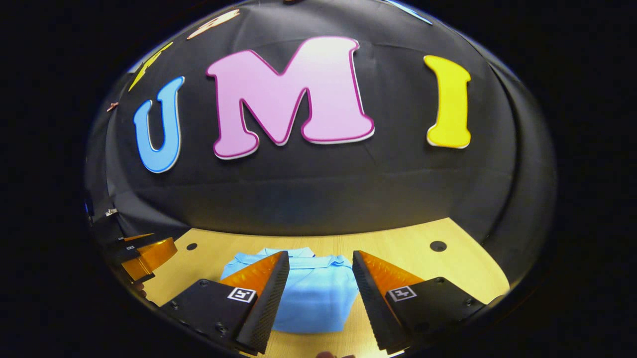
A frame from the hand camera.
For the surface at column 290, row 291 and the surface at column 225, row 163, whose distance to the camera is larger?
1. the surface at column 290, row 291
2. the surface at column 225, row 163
2
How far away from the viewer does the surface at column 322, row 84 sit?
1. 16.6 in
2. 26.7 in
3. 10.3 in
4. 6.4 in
3
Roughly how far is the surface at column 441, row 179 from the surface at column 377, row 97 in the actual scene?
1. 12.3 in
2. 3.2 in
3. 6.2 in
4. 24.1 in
1
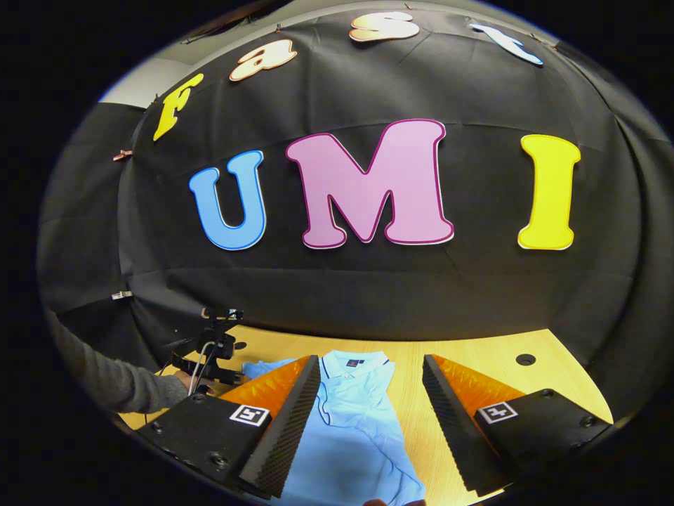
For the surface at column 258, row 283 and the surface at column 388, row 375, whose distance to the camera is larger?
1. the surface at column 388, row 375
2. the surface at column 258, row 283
2
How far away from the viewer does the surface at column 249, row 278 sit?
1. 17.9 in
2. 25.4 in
2
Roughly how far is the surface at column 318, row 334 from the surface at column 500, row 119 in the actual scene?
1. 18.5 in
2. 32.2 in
2
